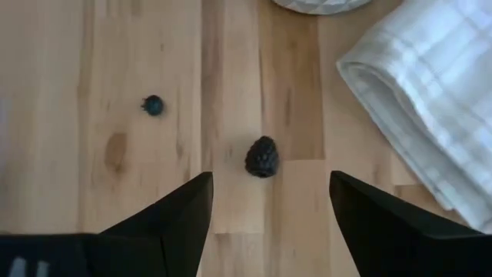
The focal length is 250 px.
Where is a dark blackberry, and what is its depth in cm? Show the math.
Position in the image: (262, 157)
Edge pixels: (257, 176), (270, 136)
Size in the image = √((270 - 257)² + (176 - 136)²) = 42 px
True size ≈ 2.7 cm
Depth = focal length × true size / size in the image = 250 × 2.7 / 42 = 16.1 cm
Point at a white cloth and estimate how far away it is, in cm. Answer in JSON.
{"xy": [430, 91], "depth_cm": 14.8}
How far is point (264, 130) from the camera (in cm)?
17.9
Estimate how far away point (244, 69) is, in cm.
18.5
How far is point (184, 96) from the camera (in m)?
0.187
